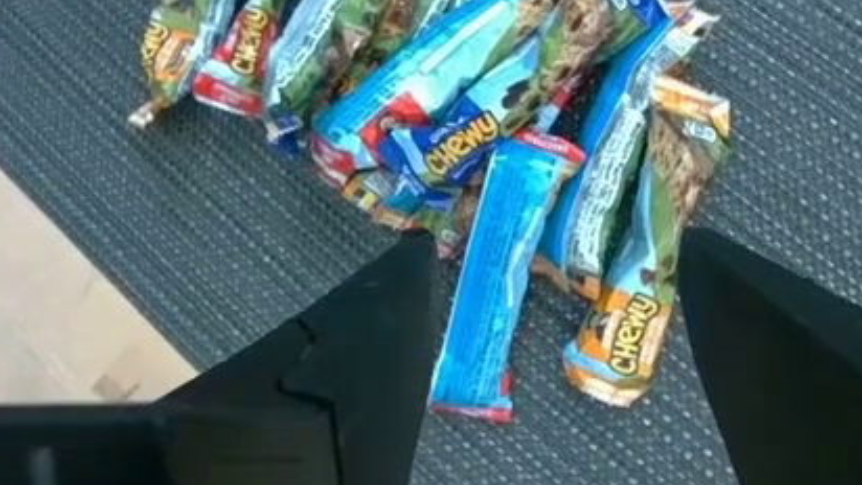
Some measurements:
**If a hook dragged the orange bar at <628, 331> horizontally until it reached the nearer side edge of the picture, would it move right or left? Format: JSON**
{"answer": "right"}

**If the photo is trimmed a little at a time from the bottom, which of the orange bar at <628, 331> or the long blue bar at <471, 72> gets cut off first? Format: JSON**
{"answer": "the orange bar"}

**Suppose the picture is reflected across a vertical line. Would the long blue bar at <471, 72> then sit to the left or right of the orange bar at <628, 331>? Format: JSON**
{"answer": "right"}

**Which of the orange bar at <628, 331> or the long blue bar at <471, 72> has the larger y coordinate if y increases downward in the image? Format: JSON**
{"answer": "the orange bar"}

